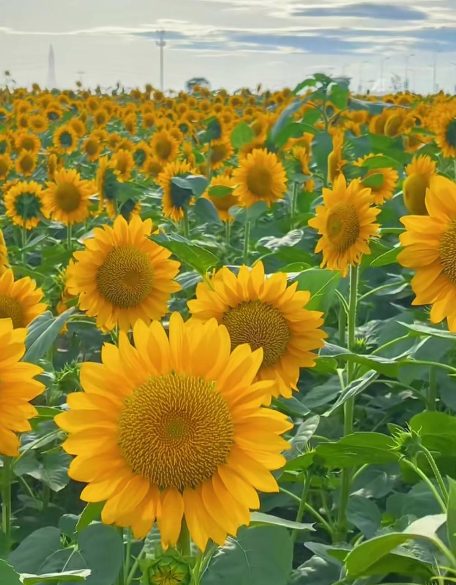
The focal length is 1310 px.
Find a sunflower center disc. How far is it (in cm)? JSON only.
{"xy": [175, 430], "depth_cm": 127.2}
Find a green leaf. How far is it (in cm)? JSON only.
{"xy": [387, 545], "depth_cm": 123.4}
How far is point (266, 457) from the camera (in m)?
1.272
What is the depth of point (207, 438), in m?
1.279
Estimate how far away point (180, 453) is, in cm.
126.9
